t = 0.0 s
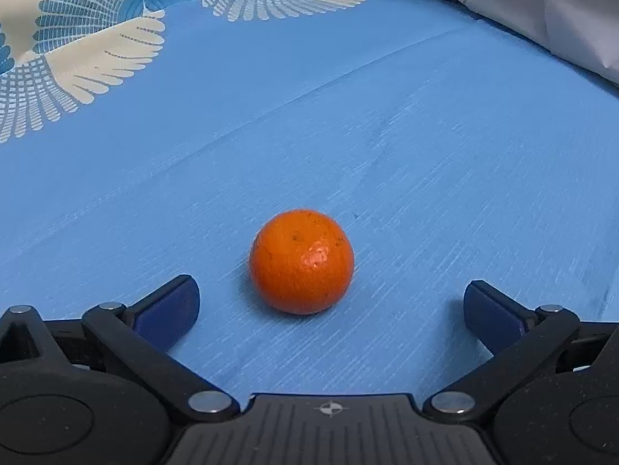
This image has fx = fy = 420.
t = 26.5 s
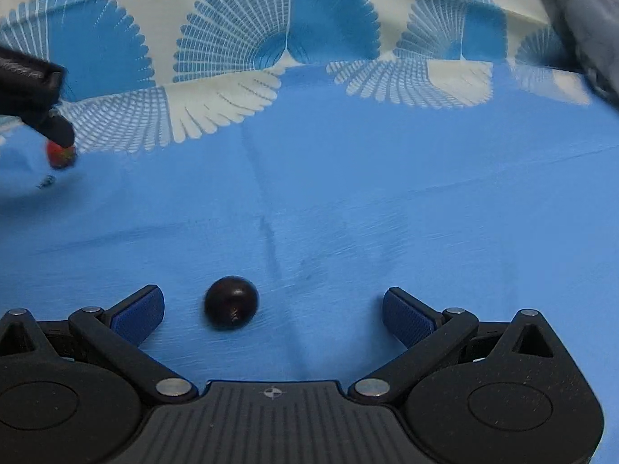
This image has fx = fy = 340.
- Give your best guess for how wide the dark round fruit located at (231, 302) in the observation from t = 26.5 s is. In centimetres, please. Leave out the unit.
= 2.4
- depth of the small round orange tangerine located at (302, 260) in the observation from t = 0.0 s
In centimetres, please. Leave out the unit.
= 13.1
